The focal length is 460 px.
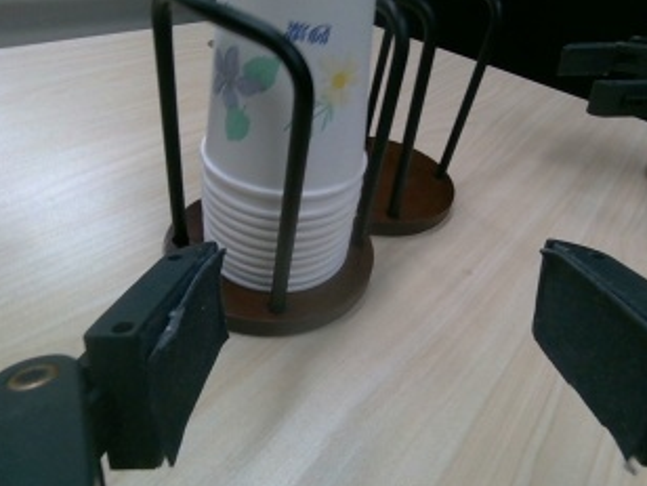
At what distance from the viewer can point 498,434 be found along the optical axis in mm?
182

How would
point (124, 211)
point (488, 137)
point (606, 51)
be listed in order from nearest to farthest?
point (124, 211), point (606, 51), point (488, 137)

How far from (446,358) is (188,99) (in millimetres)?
298

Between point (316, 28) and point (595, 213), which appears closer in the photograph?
point (316, 28)

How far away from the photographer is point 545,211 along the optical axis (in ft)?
1.04

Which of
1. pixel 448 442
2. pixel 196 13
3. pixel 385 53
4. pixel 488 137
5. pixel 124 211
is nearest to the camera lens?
pixel 196 13

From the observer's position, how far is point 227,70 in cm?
15.8

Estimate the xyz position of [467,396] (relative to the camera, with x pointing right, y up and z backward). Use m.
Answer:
(0.062, -0.066, -0.194)

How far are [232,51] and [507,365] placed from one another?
0.580ft

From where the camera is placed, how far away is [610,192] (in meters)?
0.35

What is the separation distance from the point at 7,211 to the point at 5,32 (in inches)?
53.09

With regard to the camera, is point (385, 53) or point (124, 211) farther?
point (385, 53)

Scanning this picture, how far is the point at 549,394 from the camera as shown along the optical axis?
0.20 meters

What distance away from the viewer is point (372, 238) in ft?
0.89

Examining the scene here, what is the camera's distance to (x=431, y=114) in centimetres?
42.7

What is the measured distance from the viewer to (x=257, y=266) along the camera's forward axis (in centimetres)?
19.9

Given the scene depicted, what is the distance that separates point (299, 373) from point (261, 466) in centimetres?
4.1

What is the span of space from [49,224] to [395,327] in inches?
7.43

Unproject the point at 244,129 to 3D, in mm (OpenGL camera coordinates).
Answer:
(-28, 41, -165)

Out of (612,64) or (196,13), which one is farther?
(612,64)

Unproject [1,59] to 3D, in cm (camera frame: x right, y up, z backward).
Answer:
(-27.5, 15.6, -39.3)

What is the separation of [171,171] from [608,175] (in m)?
0.35

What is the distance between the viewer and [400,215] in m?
0.27
